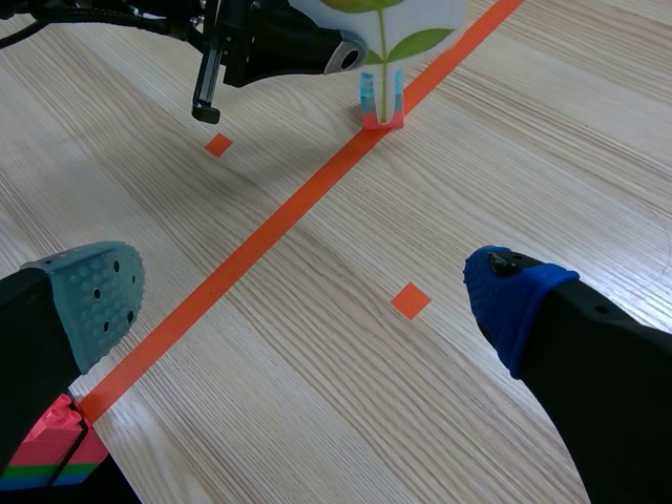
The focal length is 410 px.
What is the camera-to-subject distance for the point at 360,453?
0.822ft

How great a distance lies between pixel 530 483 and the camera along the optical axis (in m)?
0.232

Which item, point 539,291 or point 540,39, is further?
point 540,39

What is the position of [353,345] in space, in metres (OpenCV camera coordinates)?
(0.008, 0.065, 0.278)

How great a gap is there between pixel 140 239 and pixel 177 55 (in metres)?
0.217

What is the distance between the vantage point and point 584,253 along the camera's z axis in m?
0.283

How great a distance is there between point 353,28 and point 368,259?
15.3cm

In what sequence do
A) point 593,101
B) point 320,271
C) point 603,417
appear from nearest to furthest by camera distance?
point 603,417, point 320,271, point 593,101

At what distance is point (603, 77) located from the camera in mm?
344

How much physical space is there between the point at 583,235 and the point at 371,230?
15.1 cm

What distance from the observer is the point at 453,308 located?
28.0 centimetres

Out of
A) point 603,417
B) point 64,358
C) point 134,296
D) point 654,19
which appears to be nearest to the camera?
point 603,417

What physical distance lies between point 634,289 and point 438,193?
0.147 meters

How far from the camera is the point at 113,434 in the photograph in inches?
10.80

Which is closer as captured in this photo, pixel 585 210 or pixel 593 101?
pixel 585 210

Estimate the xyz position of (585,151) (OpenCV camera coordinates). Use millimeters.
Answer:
(189, -76, 316)

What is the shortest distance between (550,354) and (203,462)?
0.813ft

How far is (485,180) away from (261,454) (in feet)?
0.825

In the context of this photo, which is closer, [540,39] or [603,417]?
[603,417]

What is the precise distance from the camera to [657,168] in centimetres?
30.2

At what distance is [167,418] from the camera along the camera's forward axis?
10.79 inches

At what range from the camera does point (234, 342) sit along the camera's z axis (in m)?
0.290

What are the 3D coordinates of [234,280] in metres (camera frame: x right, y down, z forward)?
(-0.081, 0.023, 0.310)
